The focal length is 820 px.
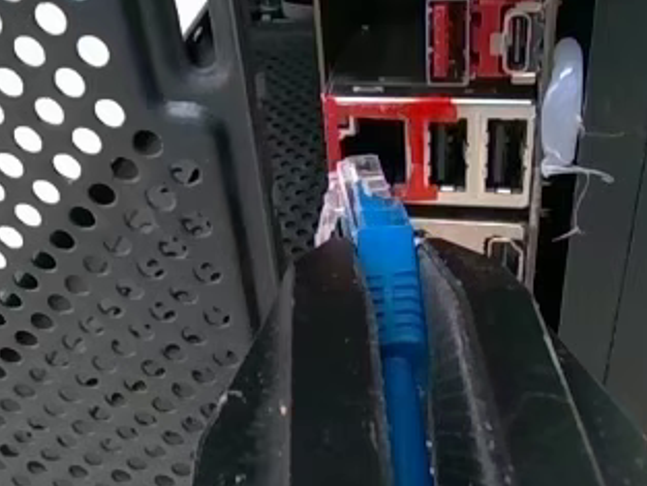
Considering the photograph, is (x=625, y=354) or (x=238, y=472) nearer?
(x=238, y=472)

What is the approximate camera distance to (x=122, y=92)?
0.406 feet

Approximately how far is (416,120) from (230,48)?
3.1 cm

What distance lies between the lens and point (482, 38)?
117 millimetres

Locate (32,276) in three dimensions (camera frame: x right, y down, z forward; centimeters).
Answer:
(-5.4, 0.6, 15.1)

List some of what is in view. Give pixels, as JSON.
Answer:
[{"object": "blue cable", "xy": [399, 402]}]

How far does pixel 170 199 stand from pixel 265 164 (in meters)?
0.018

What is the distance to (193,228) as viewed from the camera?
0.140 m

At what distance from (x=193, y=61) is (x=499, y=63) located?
0.046 m

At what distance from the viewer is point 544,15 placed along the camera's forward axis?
0.113 m

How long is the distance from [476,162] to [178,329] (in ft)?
0.209

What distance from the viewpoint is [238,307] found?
0.489ft

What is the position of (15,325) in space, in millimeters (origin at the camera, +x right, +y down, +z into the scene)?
(-60, 16, 159)

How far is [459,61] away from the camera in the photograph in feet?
0.393

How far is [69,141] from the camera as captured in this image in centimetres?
13.1

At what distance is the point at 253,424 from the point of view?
0.222ft

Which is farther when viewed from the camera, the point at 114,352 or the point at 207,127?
the point at 114,352

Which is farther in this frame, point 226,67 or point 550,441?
point 226,67
